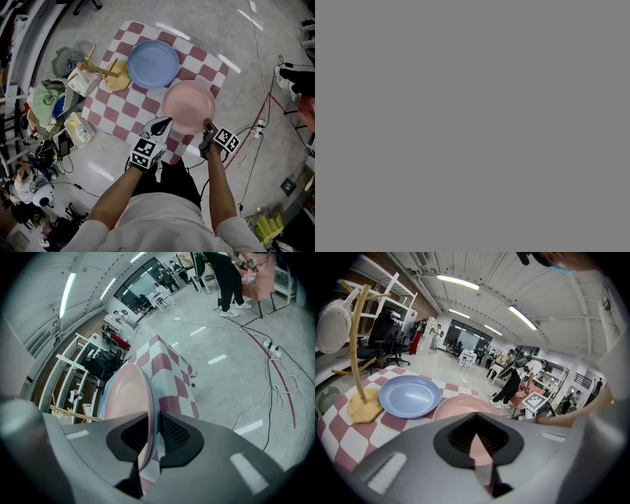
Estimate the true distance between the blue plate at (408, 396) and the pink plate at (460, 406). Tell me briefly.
Roughly 23 cm.
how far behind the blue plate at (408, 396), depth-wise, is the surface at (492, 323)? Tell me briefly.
Approximately 348 cm.
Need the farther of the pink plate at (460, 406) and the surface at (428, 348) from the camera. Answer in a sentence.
The surface at (428, 348) sits farther back.
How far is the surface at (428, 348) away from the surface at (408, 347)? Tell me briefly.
About 292 cm, straight-line.
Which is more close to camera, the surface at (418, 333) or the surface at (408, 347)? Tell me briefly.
The surface at (408, 347), by the look of it.
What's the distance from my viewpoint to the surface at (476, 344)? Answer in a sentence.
Its depth is about 454 cm.
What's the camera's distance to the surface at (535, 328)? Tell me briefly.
178 cm.
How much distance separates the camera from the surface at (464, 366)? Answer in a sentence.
The surface at (464, 366) sits about 365 cm away.
